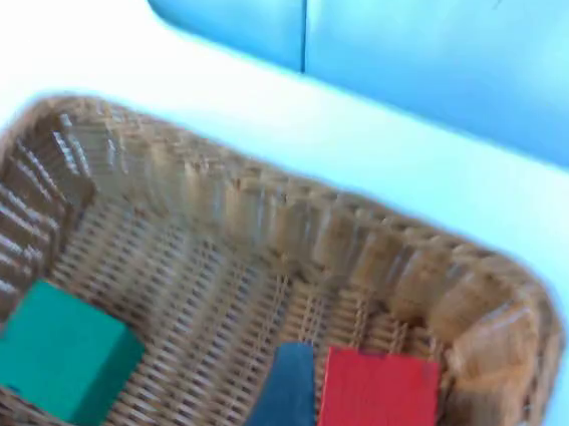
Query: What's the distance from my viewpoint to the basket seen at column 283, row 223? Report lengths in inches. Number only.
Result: 13
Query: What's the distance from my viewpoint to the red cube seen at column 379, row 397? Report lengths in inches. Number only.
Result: 11
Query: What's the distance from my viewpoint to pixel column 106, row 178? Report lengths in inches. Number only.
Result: 14
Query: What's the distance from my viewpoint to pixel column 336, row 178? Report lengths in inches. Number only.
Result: 15
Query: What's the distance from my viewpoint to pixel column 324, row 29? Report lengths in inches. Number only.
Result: 16
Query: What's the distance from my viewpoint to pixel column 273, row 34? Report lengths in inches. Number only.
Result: 17
